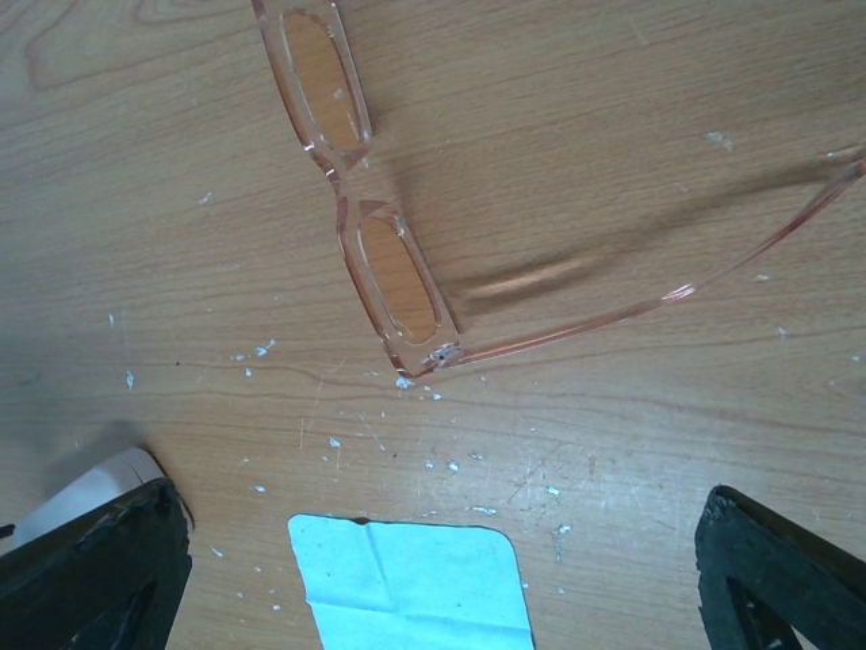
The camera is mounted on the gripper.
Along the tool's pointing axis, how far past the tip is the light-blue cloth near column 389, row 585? Around 111 mm to go.
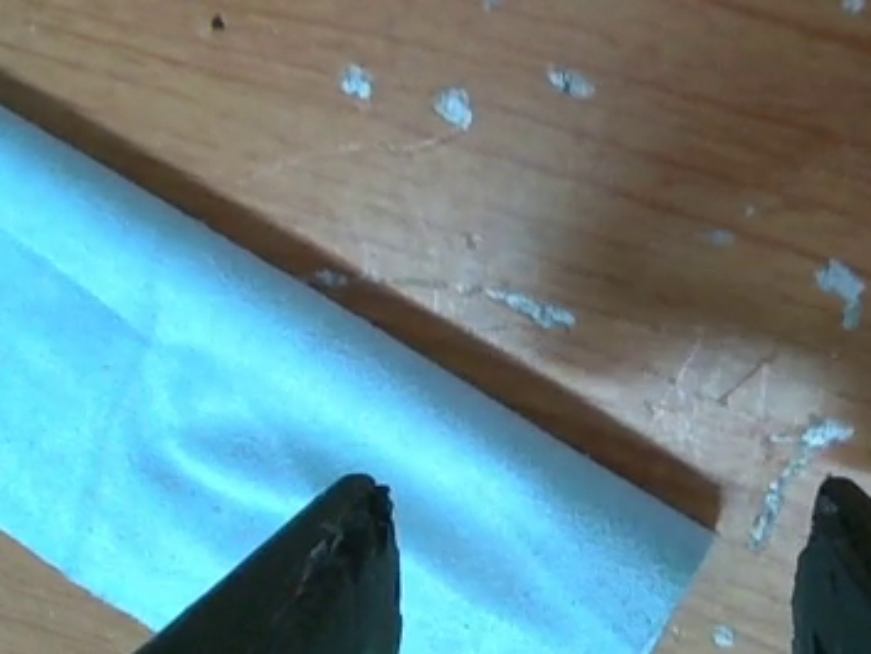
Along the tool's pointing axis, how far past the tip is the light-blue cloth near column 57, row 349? Around 40 mm to go.
